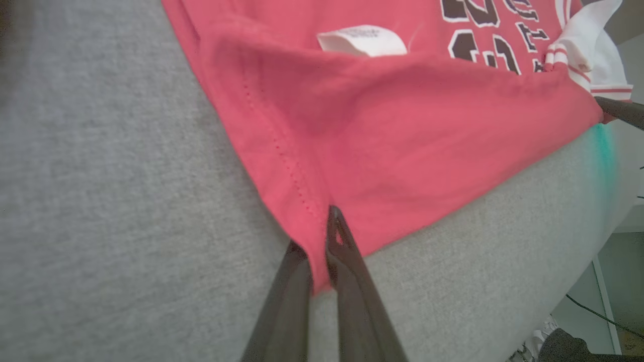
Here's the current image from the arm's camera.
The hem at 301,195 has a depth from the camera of 0.09 metres.
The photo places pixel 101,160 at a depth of 0.07 metres.
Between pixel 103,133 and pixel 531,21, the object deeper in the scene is pixel 531,21.
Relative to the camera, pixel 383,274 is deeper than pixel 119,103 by 0.04 metres.
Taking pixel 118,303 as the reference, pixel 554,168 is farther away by 0.12 metres.
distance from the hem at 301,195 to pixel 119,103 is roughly 0.06 metres
